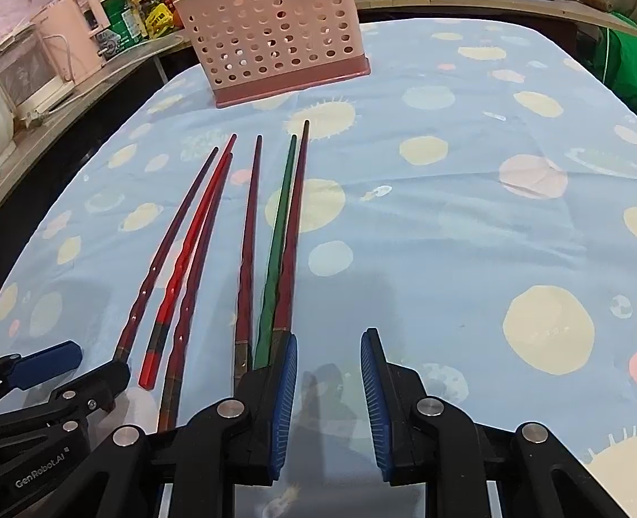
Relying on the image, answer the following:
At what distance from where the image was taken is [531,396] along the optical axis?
0.116m

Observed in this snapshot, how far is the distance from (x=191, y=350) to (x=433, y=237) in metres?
0.144

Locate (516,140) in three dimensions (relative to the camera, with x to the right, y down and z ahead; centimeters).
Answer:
(14.5, -8.7, 21.4)

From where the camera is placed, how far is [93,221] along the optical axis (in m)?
0.289

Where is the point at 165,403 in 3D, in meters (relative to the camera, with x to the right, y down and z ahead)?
(-0.077, 0.072, 0.152)

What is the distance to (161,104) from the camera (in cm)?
46.6

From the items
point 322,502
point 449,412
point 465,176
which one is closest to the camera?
point 449,412

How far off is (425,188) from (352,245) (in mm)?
62

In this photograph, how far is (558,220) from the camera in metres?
0.165

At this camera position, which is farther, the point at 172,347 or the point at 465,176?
the point at 465,176

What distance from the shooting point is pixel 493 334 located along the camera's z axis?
0.455ft

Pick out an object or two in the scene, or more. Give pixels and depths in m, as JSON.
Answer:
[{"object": "green chopstick", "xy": [276, 245], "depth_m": 0.204}]

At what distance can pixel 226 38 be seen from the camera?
30.7 centimetres

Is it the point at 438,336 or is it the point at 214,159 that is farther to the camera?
the point at 214,159

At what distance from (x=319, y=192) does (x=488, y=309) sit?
132 mm

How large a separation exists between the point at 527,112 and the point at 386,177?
0.150 meters

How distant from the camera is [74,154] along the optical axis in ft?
1.932

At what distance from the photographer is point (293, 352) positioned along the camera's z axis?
0.367 ft
